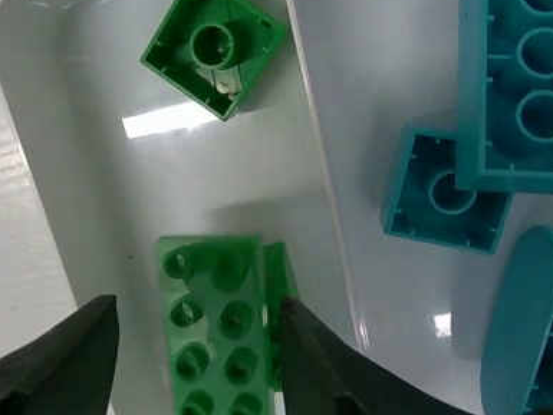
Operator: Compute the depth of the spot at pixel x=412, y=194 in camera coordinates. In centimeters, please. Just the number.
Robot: 16.8
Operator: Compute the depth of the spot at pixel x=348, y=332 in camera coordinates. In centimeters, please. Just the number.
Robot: 20.3
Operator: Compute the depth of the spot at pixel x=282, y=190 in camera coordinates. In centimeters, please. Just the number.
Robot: 19.4
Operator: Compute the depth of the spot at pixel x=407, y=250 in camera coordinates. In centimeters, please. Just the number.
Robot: 19.3
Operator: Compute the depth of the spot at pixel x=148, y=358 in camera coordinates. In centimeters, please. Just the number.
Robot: 21.2
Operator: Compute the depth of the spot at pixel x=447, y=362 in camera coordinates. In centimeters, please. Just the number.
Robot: 20.2
